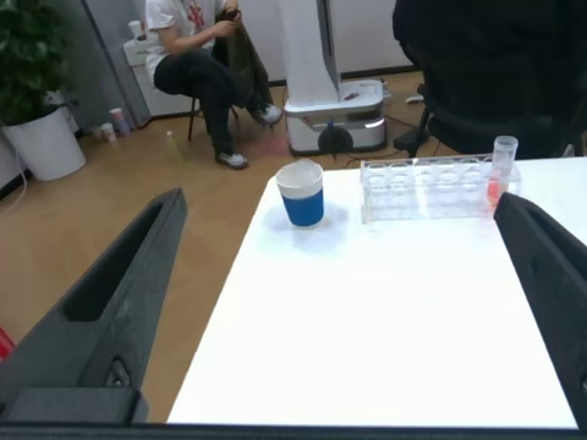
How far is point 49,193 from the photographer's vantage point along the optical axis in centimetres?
259.5

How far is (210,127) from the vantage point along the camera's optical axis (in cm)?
232.6

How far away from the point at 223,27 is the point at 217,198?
945mm

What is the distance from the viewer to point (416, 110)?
2.698m

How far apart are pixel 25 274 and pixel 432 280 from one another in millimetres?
2046

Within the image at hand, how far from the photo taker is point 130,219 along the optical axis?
2165 mm

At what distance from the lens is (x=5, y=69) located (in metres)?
2.274

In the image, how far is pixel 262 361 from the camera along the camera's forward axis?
0.477 m

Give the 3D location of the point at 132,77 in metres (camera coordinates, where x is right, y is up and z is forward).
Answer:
(-1.272, 1.131, 3.163)

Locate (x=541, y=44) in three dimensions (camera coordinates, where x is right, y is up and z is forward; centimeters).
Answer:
(64.1, 45.4, 99.1)

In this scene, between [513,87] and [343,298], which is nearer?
[343,298]

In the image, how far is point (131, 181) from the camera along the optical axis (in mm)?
2538

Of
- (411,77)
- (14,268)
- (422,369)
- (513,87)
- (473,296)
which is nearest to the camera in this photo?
(422,369)

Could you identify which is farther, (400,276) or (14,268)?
(14,268)

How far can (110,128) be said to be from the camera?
3104mm

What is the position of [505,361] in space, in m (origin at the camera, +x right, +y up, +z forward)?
(0.231, -0.154, 0.421)

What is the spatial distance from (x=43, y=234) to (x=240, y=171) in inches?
44.62

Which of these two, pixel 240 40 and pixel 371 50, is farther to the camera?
pixel 371 50

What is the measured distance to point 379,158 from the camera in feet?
7.327

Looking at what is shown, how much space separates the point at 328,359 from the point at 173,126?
3.042m

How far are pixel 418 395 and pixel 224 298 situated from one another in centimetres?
29.1

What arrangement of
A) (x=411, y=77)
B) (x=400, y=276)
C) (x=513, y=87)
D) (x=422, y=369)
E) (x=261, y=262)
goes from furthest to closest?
(x=411, y=77), (x=513, y=87), (x=261, y=262), (x=400, y=276), (x=422, y=369)

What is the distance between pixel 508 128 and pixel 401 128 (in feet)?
4.379
